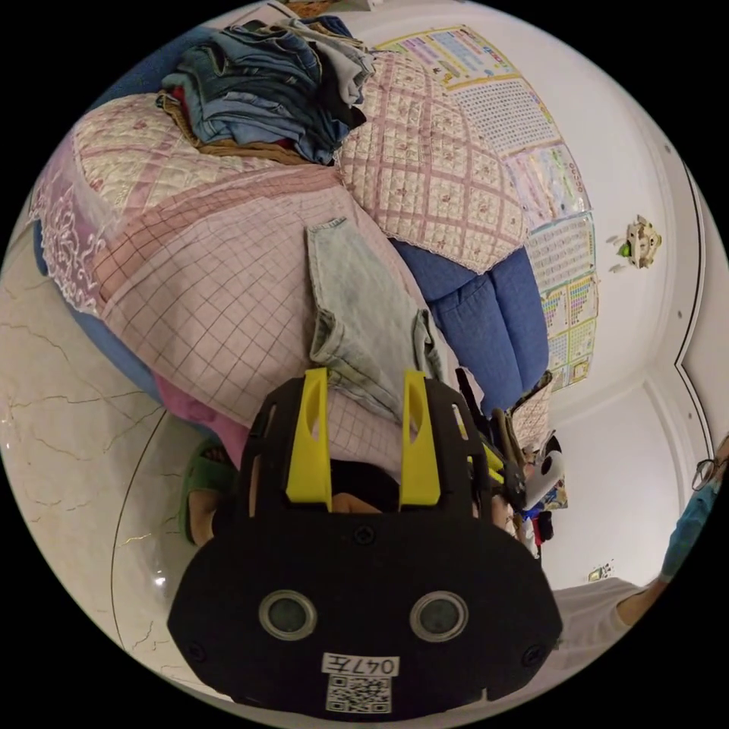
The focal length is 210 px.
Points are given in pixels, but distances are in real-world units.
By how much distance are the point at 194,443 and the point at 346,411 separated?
2.656 ft

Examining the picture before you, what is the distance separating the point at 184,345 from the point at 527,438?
126.27 inches

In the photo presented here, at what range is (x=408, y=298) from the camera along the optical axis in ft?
2.489

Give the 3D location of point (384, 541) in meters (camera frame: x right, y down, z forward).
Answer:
(0.004, 0.045, 0.046)

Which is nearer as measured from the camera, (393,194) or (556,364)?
(393,194)

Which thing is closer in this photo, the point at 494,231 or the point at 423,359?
the point at 423,359

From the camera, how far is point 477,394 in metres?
1.338

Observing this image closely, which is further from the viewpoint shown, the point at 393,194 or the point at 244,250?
the point at 393,194

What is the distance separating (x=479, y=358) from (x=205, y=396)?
1.418 m

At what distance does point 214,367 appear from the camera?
192 mm

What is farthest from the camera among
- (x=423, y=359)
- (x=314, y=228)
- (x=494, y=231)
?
(x=494, y=231)

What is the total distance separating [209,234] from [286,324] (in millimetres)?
165

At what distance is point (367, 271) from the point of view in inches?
21.68

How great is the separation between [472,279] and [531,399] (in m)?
1.521

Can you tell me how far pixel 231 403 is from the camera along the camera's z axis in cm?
20.4

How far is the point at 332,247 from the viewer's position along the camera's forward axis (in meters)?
0.420

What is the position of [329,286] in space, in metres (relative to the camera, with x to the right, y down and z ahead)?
(-0.070, -0.154, 0.368)

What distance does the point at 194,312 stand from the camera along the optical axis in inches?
6.97

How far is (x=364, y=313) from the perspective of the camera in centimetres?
45.4

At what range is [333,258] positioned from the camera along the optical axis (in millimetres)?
413

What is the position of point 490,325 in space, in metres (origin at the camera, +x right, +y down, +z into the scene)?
(0.745, -0.282, 1.162)

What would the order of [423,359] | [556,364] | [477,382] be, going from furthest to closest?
[556,364] > [477,382] > [423,359]

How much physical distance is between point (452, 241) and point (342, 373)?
907mm
